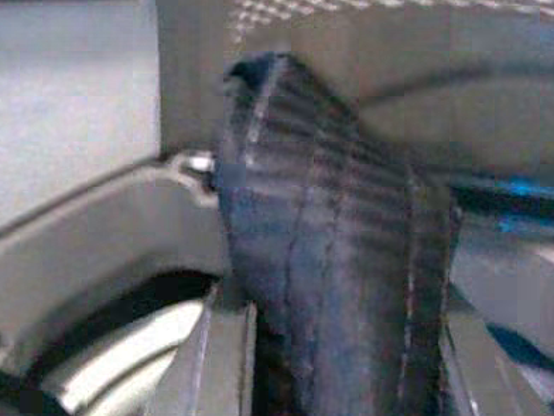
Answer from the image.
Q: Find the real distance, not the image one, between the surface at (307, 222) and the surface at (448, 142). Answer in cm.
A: 33 cm
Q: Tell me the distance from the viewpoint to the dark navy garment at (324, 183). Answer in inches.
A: 3 in
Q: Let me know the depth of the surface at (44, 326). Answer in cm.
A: 41 cm
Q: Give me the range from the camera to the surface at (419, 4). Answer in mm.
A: 370 mm
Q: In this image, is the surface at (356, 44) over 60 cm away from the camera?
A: No
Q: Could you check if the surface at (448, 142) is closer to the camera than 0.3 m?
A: No
